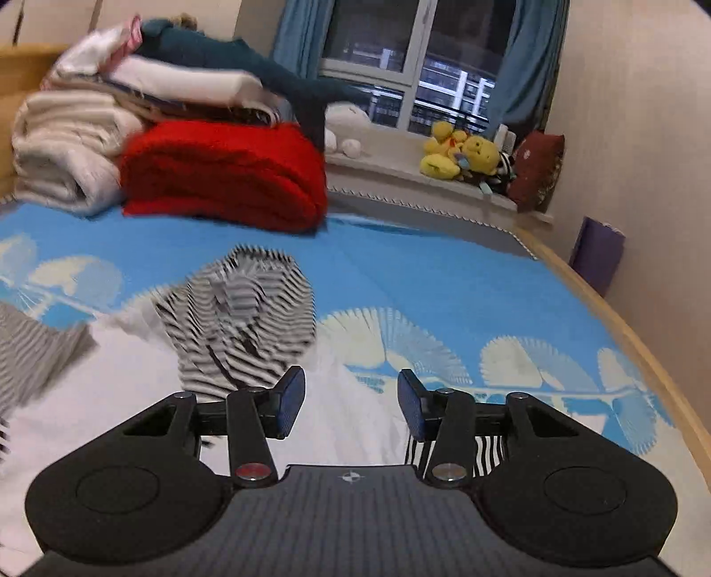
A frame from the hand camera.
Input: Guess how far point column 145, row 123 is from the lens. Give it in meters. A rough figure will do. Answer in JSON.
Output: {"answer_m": 0.72}
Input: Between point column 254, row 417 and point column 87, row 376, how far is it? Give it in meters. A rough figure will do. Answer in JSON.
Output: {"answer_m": 0.39}
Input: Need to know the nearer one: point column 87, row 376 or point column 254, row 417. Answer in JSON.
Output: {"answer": "point column 254, row 417"}
